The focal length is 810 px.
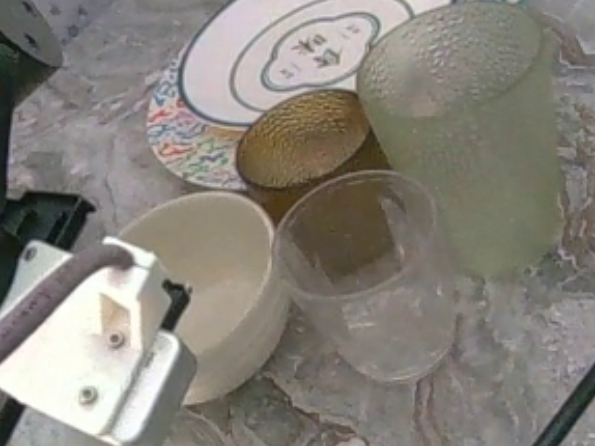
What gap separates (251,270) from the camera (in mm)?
447

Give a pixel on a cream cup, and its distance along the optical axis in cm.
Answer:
[206, 289], 46.4 cm

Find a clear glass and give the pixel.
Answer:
(372, 274)

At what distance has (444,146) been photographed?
0.335 metres

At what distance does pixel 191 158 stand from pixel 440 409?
0.254 metres

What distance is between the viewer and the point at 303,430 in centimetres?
38.1

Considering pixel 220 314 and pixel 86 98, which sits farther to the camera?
pixel 86 98

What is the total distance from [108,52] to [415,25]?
17.19 inches

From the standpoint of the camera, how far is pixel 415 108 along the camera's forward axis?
0.333 metres

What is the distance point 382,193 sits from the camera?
1.223 ft

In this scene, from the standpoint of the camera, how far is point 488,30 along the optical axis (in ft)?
1.149

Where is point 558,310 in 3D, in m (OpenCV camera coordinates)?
(0.119, 0.040, 0.378)

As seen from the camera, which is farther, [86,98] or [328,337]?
[86,98]

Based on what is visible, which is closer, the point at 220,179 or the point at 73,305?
the point at 73,305

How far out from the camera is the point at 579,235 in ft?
1.324

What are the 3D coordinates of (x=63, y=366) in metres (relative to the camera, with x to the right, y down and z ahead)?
(-0.077, 0.047, 0.262)

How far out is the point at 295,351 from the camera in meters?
0.416

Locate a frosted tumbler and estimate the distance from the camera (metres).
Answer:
(465,140), 0.331 metres

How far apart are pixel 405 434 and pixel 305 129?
158 millimetres

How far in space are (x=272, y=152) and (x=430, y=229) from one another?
0.101 m
